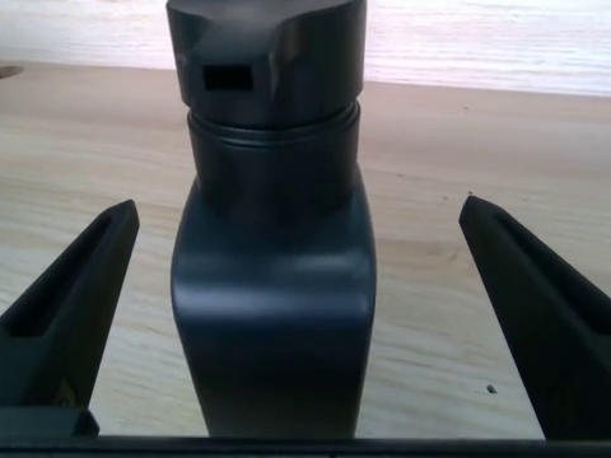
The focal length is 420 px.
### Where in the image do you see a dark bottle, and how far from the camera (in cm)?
(267, 317), 6.7cm

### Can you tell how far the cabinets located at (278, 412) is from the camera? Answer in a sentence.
I can't find the cabinets in this picture.

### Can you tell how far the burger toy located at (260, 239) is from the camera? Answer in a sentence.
This photo doesn't show any burger toy.

